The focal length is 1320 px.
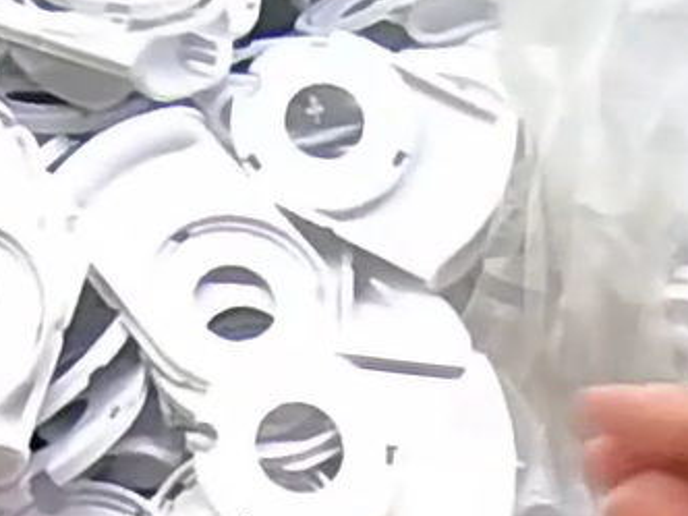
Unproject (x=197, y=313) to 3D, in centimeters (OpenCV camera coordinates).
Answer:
(-4.0, 1.5, 35.7)

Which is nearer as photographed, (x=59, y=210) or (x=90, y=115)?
(x=59, y=210)

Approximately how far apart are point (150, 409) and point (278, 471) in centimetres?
4.1

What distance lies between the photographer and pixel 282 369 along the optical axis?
0.346 metres

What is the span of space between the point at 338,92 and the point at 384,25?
0.074 metres

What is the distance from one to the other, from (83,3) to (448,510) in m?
0.187

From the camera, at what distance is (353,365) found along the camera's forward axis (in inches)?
13.85

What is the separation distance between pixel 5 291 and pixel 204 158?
7.5 centimetres

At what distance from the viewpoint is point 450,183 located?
38.3 cm

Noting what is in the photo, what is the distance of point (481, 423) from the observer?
348 millimetres

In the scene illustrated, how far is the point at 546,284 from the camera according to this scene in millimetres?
361

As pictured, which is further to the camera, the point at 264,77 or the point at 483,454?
the point at 264,77

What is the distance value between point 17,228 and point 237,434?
7.8 centimetres

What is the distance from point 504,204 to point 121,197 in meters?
0.107

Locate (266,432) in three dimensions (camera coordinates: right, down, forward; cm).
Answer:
(-2.0, 4.5, 33.8)

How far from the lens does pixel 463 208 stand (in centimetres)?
38.0

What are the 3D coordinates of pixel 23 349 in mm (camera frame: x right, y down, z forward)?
(-80, 23, 326)

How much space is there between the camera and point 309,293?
0.368 m

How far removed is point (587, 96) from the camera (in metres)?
0.370

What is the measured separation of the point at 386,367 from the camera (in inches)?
13.94

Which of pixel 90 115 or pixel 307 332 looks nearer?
pixel 307 332
